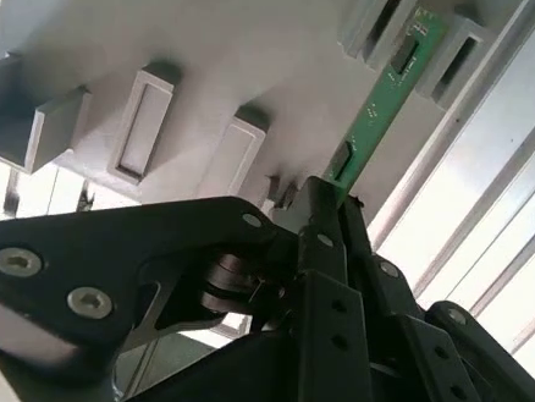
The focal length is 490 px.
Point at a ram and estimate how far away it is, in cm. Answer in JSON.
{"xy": [378, 106], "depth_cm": 16.2}
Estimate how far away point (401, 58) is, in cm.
15.7
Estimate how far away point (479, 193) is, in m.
0.260
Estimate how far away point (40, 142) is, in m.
0.211
